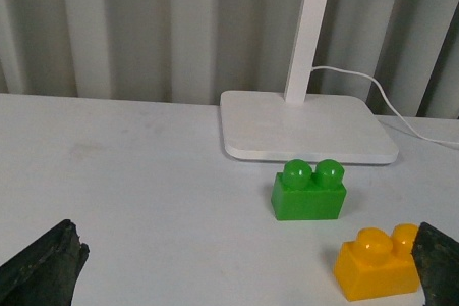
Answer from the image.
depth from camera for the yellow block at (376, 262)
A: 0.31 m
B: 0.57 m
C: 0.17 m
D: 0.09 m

A

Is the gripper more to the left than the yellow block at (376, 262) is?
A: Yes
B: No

A

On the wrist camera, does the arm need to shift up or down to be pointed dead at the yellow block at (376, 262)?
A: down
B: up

A

